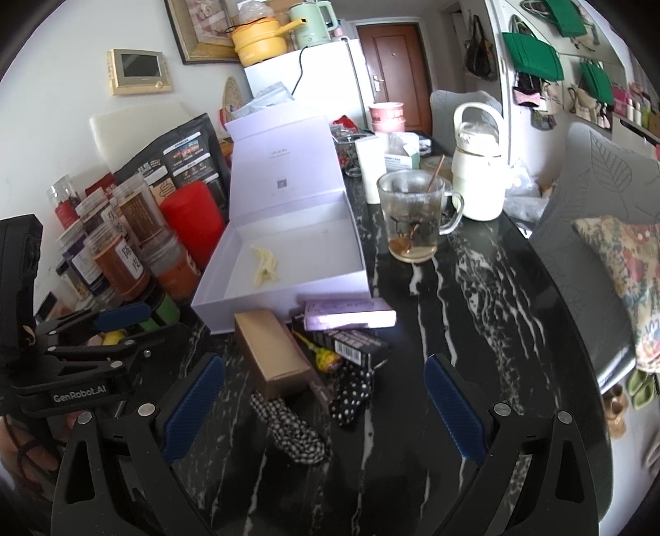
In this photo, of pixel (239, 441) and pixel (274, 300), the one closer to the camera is pixel (239, 441).
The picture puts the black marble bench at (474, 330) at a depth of 240 mm.
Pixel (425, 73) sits 2545 mm from the camera.
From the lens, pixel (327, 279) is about 268 mm away.
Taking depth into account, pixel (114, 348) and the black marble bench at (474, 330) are 314 mm apart.
